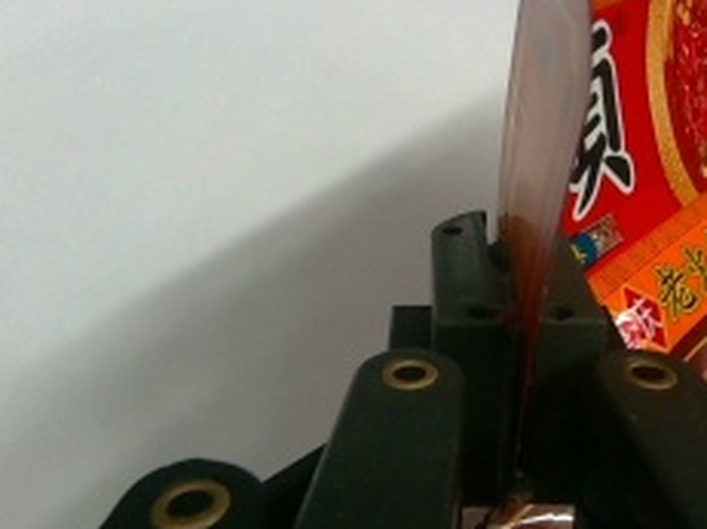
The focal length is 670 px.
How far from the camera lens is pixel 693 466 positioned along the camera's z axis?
0.188ft

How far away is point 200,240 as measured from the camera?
0.698ft

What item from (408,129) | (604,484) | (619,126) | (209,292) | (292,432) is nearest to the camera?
(604,484)

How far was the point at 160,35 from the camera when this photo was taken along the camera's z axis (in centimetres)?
26.1

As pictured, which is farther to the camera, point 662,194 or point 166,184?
point 166,184

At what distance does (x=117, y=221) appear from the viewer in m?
0.21

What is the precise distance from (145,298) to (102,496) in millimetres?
56

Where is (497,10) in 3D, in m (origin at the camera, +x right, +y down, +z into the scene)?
(0.067, -0.118, 0.301)

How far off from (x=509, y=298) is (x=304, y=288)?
126mm

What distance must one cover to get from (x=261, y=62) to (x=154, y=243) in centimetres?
9.1

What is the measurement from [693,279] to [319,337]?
4.28 inches

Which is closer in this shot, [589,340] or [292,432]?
[589,340]

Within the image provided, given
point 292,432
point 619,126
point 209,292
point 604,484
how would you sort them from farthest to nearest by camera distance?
point 209,292 > point 292,432 > point 619,126 > point 604,484

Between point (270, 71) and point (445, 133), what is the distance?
7.1cm

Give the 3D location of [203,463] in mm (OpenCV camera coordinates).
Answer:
(-14, 19, 64)

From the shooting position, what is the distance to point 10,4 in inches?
10.14

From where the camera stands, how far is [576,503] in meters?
0.08

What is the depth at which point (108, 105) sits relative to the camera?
0.24 metres

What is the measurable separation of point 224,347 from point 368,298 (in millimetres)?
45

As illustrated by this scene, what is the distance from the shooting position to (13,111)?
231mm

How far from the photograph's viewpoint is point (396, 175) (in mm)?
238

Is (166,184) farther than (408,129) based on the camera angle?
No

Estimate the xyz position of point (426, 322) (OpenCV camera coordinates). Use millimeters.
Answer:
(11, 8, 94)
